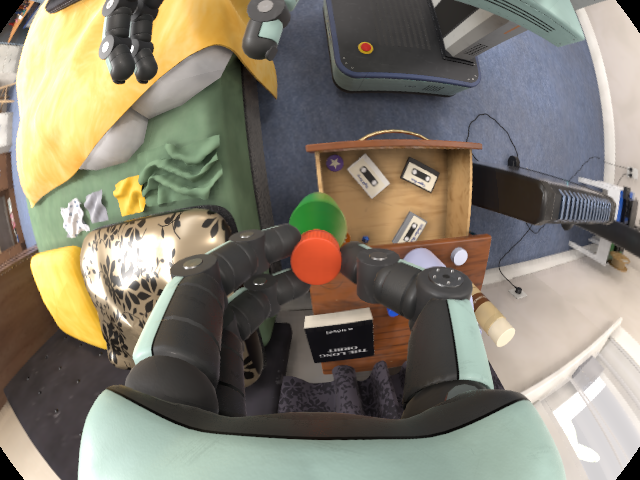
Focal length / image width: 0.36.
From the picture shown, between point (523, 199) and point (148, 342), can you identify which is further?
point (523, 199)

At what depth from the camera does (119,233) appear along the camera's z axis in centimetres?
41.6

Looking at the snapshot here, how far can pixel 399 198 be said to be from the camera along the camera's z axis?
0.58 metres

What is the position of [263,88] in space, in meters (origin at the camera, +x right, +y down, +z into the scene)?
(-0.239, -0.641, 0.805)

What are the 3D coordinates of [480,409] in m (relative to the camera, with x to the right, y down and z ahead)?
(0.029, 0.030, 0.026)

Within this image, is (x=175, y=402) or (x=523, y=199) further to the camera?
(x=523, y=199)

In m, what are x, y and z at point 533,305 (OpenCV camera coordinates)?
(1.029, 0.316, 0.733)

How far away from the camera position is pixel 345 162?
550mm

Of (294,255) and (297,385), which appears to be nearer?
(294,255)

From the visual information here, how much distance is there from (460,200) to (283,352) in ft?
2.26

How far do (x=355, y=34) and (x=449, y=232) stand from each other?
68.5cm

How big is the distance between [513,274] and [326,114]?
130.9 cm

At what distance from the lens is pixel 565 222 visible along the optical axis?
1.095 feet

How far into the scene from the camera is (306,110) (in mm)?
841

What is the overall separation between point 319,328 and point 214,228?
30.1 cm

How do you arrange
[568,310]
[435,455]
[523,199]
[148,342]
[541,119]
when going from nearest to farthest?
[435,455] < [148,342] < [523,199] < [568,310] < [541,119]

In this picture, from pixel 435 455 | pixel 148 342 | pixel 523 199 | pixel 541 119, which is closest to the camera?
pixel 435 455

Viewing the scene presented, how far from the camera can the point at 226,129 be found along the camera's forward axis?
45.8 cm

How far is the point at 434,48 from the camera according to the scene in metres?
0.52

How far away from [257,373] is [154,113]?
68.1 centimetres

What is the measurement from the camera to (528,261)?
105.7 centimetres

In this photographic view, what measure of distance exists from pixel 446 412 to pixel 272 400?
2.082 feet

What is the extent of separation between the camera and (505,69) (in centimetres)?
68.7
